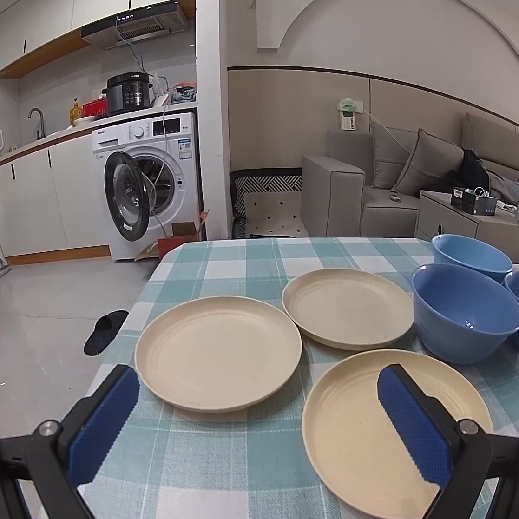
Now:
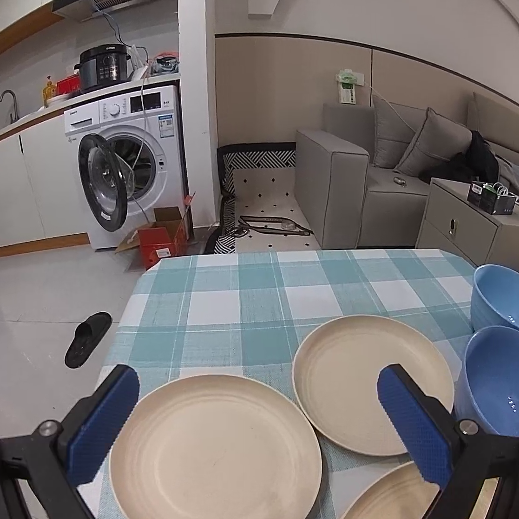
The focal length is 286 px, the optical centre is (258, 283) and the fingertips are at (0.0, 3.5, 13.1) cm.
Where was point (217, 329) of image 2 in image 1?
[227, 280]
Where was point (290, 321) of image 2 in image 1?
[284, 276]
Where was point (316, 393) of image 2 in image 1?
[300, 315]
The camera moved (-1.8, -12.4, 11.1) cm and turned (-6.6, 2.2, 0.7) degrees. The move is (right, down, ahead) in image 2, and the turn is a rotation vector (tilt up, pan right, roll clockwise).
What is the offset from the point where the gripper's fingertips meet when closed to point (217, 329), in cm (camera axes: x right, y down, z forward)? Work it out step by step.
Same point in image 1: (227, 280)
Lens distortion: small
Without the rotation = (227, 280) rotated by (6.6, -2.2, -0.7) degrees = (215, 247)
Disparity in y = 247 - 329 = -82 px
Pixels from centre = 247 - 283 = -36 px
Depth = (focal length × move down - pixels from centre × move ahead) / disparity = (286 × (-12.4) - (-36) × 11.1) / (-82) = (-3546.4 - (-399.6)) / (-82) = -3146.8 / (-82) = 38.4 cm
Right of the camera ≈ -5.7 cm
Down from the camera ≈ 6.2 cm
From the fingertips = (right, down, depth) - fingertips = (-5.7, 6.2, 38.4) - (0.0, 3.5, 13.1) = (-5.7, 2.7, 25.3) cm
Is that point where the fingertips would close? no
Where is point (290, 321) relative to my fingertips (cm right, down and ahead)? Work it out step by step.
Same point in image 1: (284, 276)
Lens distortion: small
Without the rotation = (284, 276) rotated by (6.6, -2.2, -0.7) degrees = (273, 243)
Disparity in y = 243 - 321 = -78 px
Pixels from centre = 243 - 283 = -40 px
Depth = (focal length × move down - pixels from centre × move ahead) / disparity = (286 × (-12.4) - (-40) × 11.1) / (-78) = (-3546.4 - (-444)) / (-78) = -3102.4 / (-78) = 39.8 cm
Right of the camera = (x - centre x) × depth / focal length = (290 - 258) × 39.8 / 286 = 4.5 cm
Down from the camera = (y - centre y) × depth / focal length = (321 - 283) × 39.8 / 286 = 5.3 cm
From the fingertips = (right, down, depth) - fingertips = (4.5, 5.3, 39.8) - (0.0, 3.5, 13.1) = (4.5, 1.8, 26.7) cm
Is that point where the fingertips would close? no
